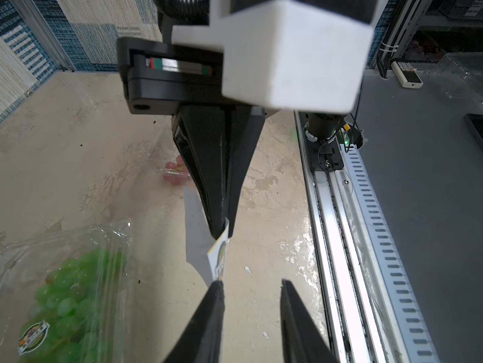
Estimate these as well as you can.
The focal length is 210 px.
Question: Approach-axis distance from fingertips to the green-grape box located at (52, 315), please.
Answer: ~78 millimetres.

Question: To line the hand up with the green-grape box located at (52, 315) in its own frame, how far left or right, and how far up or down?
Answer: Left 227 millimetres, then down 149 millimetres.

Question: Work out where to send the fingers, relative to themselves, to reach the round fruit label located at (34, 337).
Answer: Left 207 millimetres, then down 127 millimetres, then forward 46 millimetres.

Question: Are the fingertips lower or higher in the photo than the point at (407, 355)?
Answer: Higher.

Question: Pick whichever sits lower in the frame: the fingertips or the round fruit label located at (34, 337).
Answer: The round fruit label located at (34, 337).

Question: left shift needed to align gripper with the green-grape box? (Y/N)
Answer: Y.

